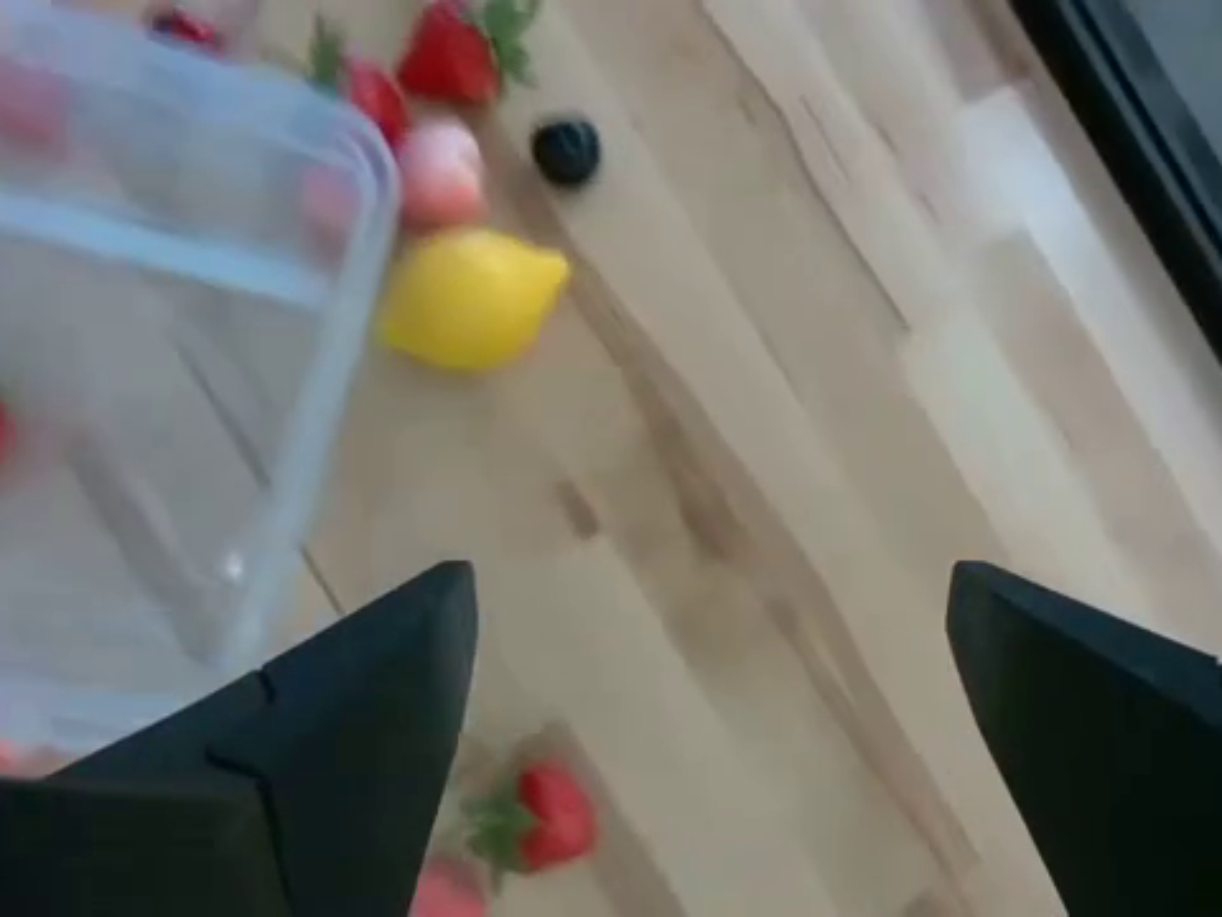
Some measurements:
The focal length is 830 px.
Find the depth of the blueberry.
28.3 cm
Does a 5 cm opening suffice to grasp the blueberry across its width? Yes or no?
yes
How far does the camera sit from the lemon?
25.3 cm
